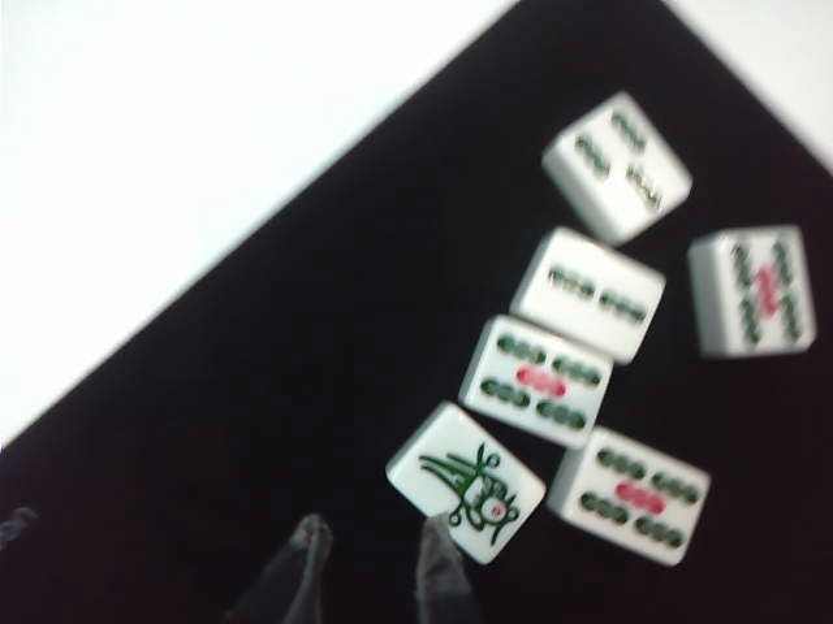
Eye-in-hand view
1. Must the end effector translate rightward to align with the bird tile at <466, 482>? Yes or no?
yes
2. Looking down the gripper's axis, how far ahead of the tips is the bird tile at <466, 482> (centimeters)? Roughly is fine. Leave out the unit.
8
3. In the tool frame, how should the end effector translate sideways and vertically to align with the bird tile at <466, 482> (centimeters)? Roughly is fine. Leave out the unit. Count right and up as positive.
[2, -6]
